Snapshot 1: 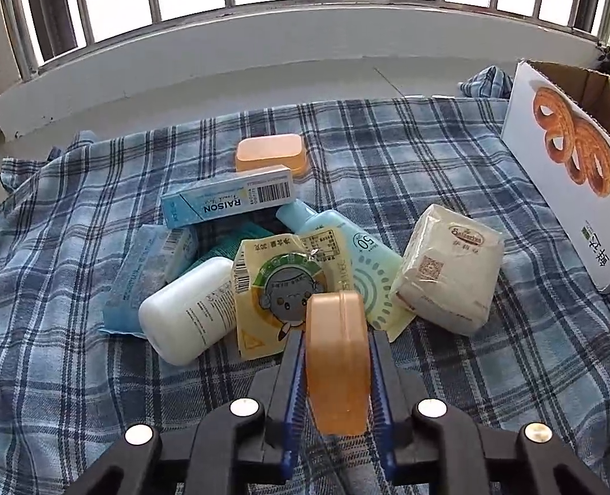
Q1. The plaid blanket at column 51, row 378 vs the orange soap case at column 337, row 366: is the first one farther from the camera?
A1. yes

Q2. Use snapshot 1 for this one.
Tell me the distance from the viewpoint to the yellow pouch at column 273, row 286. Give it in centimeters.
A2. 18.0 centimeters

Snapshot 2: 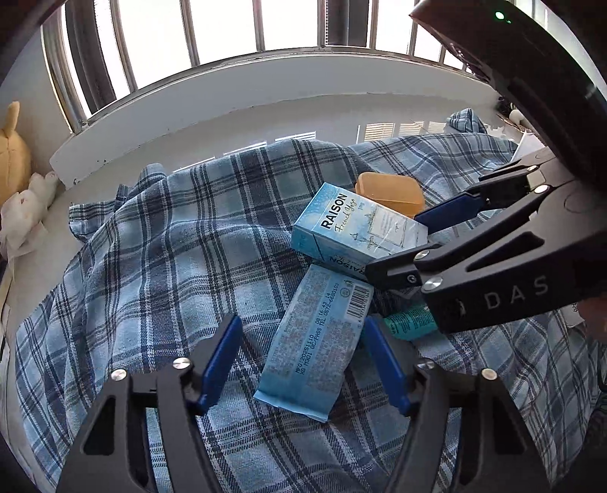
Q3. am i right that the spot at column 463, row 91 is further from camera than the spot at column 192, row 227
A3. yes

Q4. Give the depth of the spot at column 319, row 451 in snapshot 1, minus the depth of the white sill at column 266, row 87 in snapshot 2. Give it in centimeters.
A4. -17.7 centimeters

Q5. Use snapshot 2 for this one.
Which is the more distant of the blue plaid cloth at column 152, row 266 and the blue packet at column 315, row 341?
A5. the blue plaid cloth

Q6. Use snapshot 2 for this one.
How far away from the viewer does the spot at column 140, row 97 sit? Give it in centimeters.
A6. 24.4 centimeters

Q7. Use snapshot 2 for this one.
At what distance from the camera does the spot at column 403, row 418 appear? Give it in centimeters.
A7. 10.6 centimeters

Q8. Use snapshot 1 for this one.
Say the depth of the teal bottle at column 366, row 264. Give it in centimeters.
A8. 20.6 centimeters

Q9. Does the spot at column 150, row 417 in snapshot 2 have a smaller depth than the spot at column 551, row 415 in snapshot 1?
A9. yes

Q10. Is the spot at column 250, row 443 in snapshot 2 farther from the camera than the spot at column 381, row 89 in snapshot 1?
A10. no

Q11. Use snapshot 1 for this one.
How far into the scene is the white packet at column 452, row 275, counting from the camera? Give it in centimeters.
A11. 18.0 centimeters

